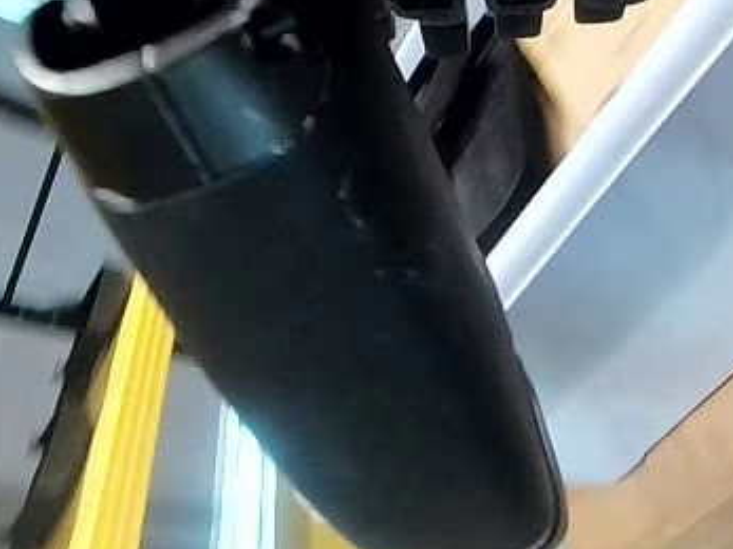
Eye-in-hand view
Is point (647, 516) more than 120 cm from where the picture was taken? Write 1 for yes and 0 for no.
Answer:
0
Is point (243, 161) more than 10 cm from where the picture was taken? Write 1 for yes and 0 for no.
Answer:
0
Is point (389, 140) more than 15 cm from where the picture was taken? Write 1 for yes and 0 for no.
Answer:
0
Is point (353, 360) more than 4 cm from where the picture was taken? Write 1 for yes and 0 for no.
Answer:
1
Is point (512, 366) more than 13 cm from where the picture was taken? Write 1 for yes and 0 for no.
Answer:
0
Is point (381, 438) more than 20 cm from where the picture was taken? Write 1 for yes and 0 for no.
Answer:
0
